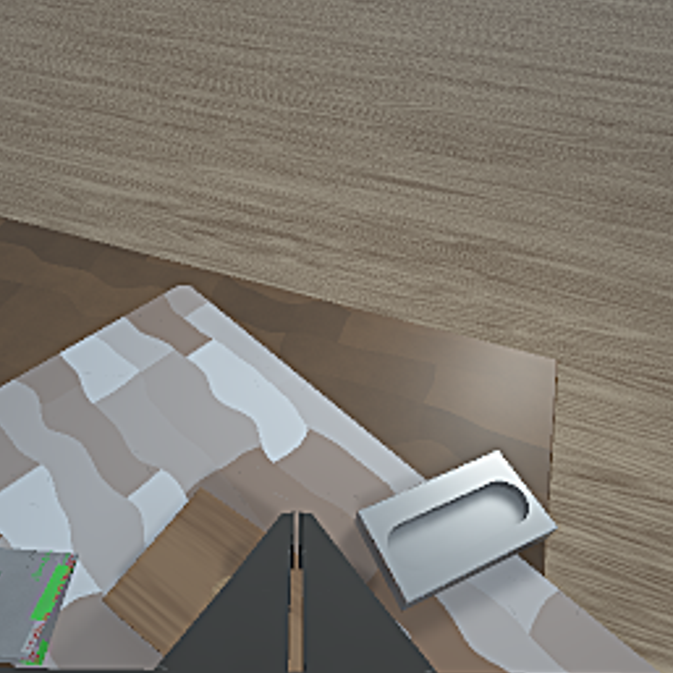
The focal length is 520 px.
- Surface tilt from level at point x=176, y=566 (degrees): 0 deg
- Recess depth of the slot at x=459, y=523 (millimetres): 8 millimetres
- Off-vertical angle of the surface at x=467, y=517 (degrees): 89 deg
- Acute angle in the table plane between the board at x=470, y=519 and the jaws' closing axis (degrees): 24 deg
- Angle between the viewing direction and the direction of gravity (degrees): 42 deg
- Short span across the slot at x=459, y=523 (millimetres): 31 millimetres
